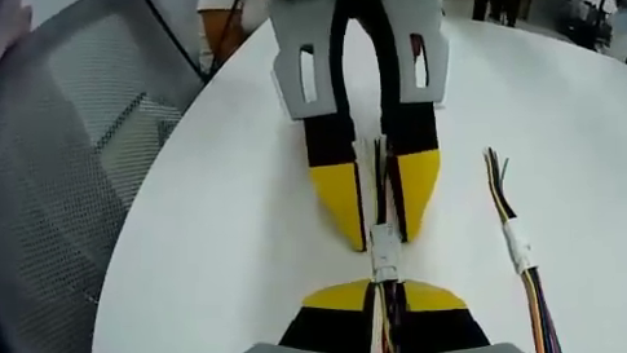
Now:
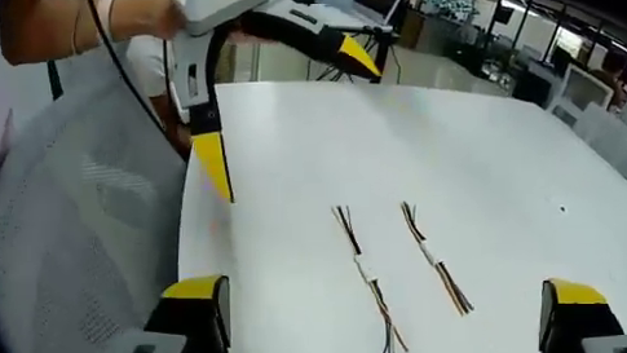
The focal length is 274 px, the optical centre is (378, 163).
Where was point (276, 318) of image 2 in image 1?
[205, 296]
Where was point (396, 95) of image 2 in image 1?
[497, 34]
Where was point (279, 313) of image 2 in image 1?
[213, 290]
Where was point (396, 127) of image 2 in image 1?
[493, 62]
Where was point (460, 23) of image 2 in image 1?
out of view
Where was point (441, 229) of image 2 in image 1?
[544, 205]
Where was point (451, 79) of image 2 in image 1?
hidden
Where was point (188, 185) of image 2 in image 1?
[195, 107]
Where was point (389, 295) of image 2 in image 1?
hidden
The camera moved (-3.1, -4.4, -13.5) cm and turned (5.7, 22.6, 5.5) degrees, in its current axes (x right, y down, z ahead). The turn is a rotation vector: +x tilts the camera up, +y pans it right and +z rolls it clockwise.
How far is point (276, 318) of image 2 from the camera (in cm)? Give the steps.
Same point in image 1: (205, 296)
Lens distortion: too large to triangulate
Depth ≈ 19.7 cm
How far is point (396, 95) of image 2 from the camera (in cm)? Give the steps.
Same point in image 1: (497, 34)
Lens distortion: too large to triangulate
Depth ≈ 66.1 cm
